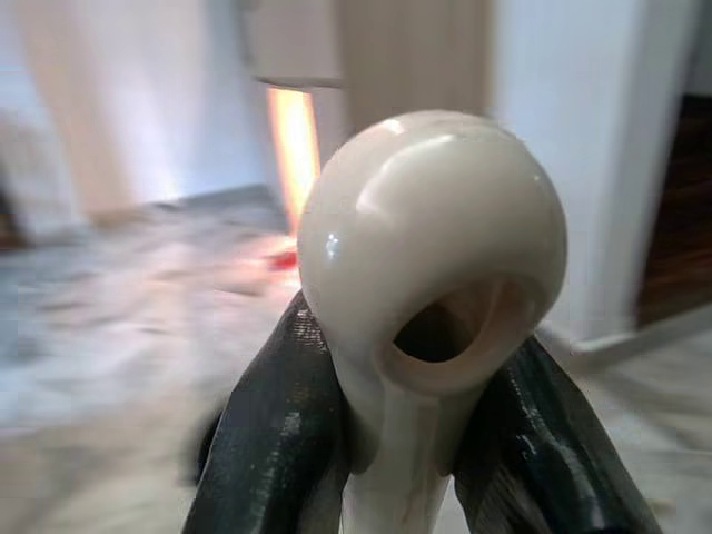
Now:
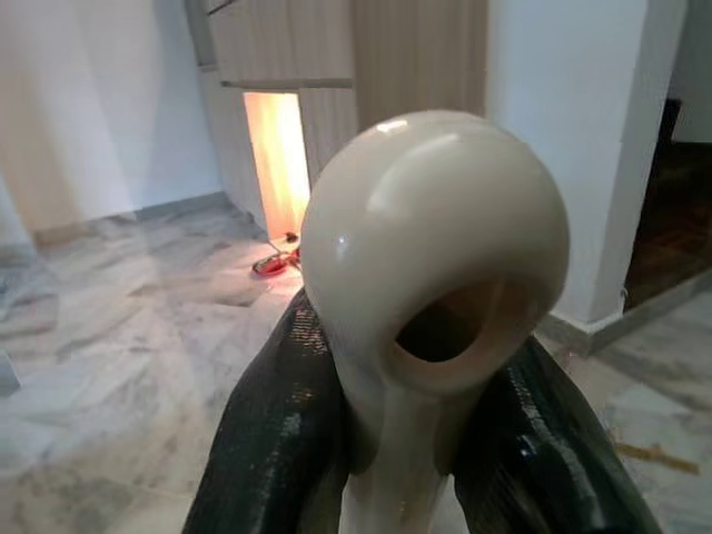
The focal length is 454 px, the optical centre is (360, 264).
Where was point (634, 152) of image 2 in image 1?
[637, 159]
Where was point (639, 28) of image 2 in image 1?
[639, 23]
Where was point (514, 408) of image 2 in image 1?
on the gripper
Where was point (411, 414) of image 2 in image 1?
on the gripper
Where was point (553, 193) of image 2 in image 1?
on the gripper
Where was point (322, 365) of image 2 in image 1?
on the gripper
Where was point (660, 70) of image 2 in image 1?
[667, 69]
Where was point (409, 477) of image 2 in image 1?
on the gripper
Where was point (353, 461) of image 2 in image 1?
on the gripper
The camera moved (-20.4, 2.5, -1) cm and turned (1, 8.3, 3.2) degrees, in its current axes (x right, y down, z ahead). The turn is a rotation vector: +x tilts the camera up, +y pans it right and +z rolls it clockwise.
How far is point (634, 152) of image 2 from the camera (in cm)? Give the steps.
In image 1: (637, 159)
Lens distortion: small
Corrected for the turn = (637, 159) rotated by (-1, -8.3, -3.2) degrees = (547, 162)
Shift in x = 547 − 634 = -87 px
Pixels from centre = 547 − 360 = 187 px
Depth = (focal length × move right − pixels from centre × move ahead) ÷ shift = (454 × (-20.4) − 187 × (-1)) ÷ (-87) = (-9261.6 − (-187)) ÷ (-87) = -9074.6 ÷ (-87) = 104.3 cm
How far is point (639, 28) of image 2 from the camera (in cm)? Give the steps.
In image 1: (639, 23)
Lens distortion: small
Corrected for the turn = (639, 23) rotated by (-1, -8.3, -3.2) degrees = (541, 37)
Shift in x = 541 − 639 = -98 px
Pixels from centre = 541 − 360 = 181 px
Depth = (focal length × move right − pixels from centre × move ahead) ÷ shift = (454 × (-20.4) − 181 × (-1)) ÷ (-98) = (-9261.6 − (-181)) ÷ (-98) = -9080.6 ÷ (-98) = 92.7 cm
